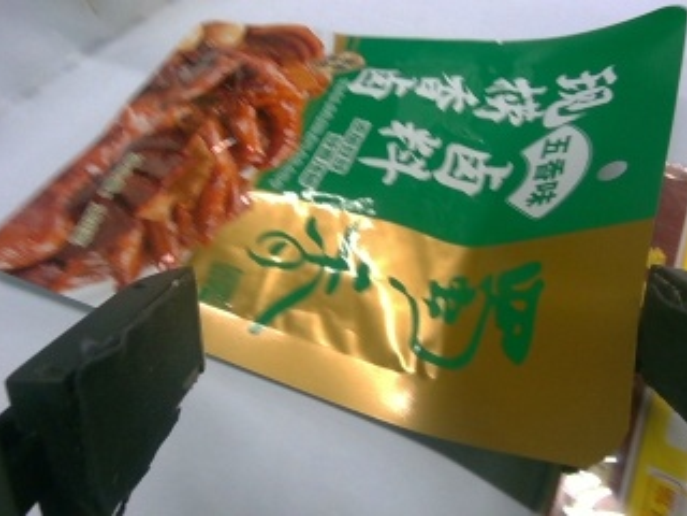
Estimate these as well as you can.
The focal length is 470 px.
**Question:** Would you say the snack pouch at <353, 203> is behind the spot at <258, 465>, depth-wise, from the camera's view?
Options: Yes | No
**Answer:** Yes

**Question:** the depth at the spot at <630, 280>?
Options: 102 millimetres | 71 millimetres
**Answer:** 102 millimetres

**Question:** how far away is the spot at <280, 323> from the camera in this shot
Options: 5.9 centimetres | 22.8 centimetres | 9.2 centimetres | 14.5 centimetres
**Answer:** 14.5 centimetres

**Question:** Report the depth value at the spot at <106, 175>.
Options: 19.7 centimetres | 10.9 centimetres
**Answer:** 19.7 centimetres

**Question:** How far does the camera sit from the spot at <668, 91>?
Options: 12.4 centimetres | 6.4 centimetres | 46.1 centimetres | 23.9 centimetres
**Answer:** 12.4 centimetres

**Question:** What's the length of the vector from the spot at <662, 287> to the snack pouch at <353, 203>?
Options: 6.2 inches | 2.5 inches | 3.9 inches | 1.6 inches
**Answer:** 3.9 inches

